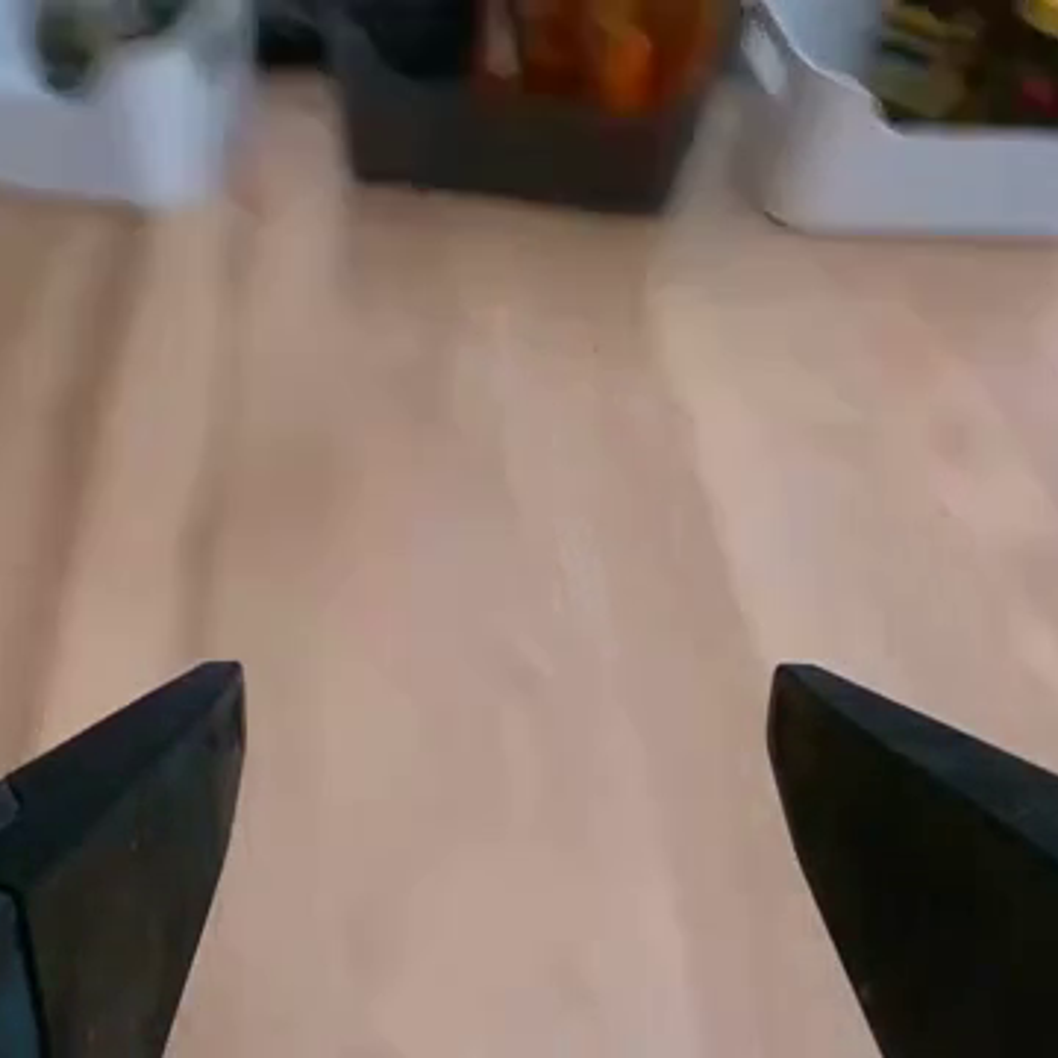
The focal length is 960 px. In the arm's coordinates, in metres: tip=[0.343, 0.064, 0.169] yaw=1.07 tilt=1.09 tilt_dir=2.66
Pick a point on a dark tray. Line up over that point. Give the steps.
Dark tray: pixel (448, 136)
Going straight down, the gripper lands: below the picture
Error right in the picture: about -0.002 m
Error up in the picture: about 0.403 m
Picture right, in the arm's axes = (cos(yaw), sin(yaw)) = (cos(1.07), sin(1.07)) = (0.480, 0.877)
Picture up, in the arm's axes = (-sin(yaw), cos(yaw)) = (-0.877, 0.480)
Move = error right * picture right + error up * picture up = -0.002 * (0.480, 0.877) + 0.403 * (-0.877, 0.480) = (-0.354, 0.192) m
Target = tip + move = (0.343, 0.064) + (-0.354, 0.192) = (-0.011, 0.256) m
Length of the move = sqrt((-0.354)^2 + 0.192^2) = 0.403 m
Lined up to begin with (within 0.02 m)? 0.403 >= 0.02, so no
